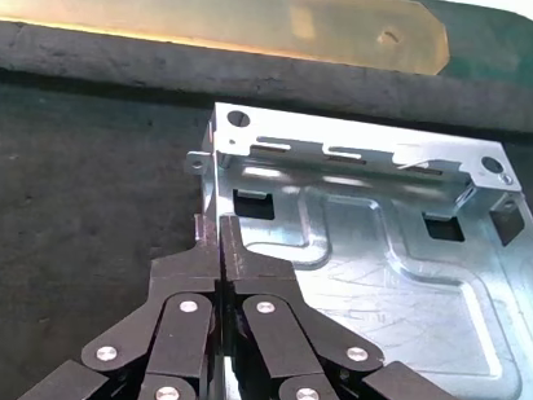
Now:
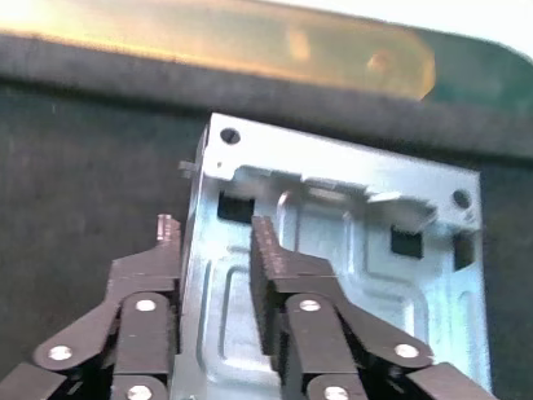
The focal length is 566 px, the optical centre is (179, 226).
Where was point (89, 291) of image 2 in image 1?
[88, 297]
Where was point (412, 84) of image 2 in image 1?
[425, 60]
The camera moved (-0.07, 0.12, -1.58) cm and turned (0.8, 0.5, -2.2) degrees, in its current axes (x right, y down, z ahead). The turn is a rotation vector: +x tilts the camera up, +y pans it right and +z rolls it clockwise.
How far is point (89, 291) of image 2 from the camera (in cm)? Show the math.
Same point in image 1: (88, 297)
Lens distortion: small
With the camera's turn undone = (88, 297) rotated by (-0.8, -0.5, 2.2) degrees = (80, 301)
Shift in y = 301 − 291 = 10 px
Pixels from centre = 301 − 226 = 75 px
Depth = (focal length × move down − pixels from centre × move ahead) ÷ shift = (566 × 0.12 − 75 × (-1.58)) ÷ 10 = (67.92 − (-118.5)) ÷ 10 = 186.42 ÷ 10 = 18.6 cm
